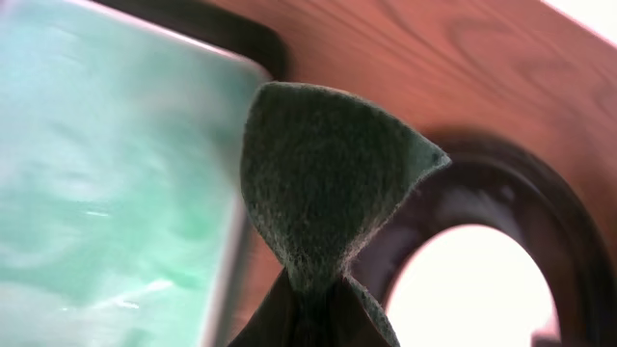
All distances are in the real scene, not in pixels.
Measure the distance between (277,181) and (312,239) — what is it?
18 mm

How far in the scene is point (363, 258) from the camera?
0.816 feet

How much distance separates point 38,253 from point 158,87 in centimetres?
12.2

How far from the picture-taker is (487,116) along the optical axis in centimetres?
32.3

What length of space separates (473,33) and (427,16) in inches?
2.40

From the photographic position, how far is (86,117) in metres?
0.195

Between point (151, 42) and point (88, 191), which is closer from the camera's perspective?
point (88, 191)

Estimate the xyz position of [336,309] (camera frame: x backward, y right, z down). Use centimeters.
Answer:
(-6.7, 0.6, 2.9)

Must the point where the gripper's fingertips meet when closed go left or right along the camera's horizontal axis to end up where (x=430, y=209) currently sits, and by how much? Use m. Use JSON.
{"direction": "right", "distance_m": 0.107}

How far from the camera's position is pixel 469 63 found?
323mm

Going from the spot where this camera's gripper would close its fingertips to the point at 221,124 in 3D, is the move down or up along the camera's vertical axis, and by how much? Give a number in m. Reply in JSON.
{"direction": "up", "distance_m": 0.069}

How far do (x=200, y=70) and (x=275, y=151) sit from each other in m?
0.165

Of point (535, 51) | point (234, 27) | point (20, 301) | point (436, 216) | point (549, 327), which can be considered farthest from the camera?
point (535, 51)

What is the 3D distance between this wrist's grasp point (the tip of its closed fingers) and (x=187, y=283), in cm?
14.0

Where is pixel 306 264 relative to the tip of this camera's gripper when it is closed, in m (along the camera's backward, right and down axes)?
(0.017, 0.000, -0.011)

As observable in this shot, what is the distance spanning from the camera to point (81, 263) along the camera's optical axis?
185mm

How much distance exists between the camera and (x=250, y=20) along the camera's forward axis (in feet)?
0.799

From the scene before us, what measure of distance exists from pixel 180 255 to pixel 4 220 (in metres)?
0.096

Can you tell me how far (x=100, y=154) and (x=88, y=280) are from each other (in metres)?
0.077

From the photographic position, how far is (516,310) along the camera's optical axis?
11.86 inches

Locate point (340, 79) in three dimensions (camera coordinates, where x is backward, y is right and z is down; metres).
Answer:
(-0.266, 0.025, -0.080)

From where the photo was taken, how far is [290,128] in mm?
87

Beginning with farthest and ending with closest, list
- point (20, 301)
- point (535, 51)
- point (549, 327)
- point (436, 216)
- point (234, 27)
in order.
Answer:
1. point (535, 51)
2. point (549, 327)
3. point (436, 216)
4. point (234, 27)
5. point (20, 301)

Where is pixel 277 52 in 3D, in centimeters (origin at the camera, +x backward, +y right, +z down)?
(-24.8, -2.7, -9.7)

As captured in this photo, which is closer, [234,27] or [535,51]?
[234,27]

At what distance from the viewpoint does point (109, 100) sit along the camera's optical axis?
7.87 inches

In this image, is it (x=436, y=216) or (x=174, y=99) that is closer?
(x=174, y=99)
